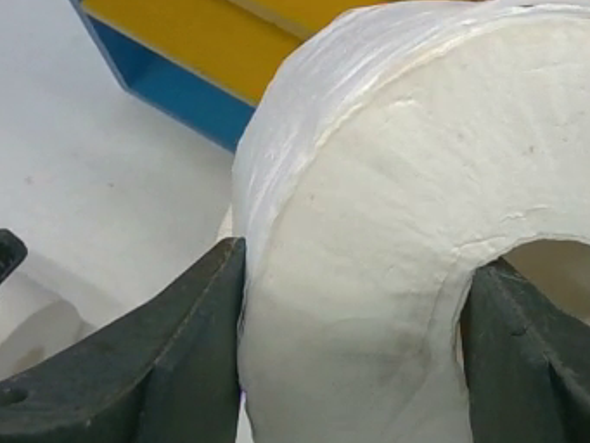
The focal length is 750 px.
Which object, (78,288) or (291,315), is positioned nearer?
(291,315)

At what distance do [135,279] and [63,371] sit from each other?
0.56 m

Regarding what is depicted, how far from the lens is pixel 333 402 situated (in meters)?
0.13

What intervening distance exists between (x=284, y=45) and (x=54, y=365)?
46.5cm

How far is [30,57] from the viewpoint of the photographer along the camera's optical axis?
71.0 cm

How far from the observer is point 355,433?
0.14 meters

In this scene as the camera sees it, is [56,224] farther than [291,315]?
Yes

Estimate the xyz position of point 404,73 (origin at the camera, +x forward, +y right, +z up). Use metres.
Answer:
(0.115, 0.017, 0.023)

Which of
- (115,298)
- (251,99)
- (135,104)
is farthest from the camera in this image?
(135,104)

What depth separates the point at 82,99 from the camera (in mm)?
692

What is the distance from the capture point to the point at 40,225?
2.154 ft

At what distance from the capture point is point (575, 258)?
13.4 centimetres

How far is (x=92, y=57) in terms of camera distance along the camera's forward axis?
2.312 ft

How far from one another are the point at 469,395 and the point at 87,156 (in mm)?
590

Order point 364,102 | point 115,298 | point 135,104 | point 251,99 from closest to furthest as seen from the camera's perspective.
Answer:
point 364,102
point 251,99
point 115,298
point 135,104

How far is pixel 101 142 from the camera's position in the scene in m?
0.68

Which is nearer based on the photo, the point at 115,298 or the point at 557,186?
the point at 557,186

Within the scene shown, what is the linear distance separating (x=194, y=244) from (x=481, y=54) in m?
0.54

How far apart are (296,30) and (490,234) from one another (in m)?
0.29

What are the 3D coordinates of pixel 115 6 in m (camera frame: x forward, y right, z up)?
(0.554, -0.131, 0.158)

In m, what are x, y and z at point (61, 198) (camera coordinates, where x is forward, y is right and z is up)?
(0.664, -0.198, 0.021)

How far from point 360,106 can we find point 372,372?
4.7cm

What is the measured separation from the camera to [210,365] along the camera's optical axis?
0.11m
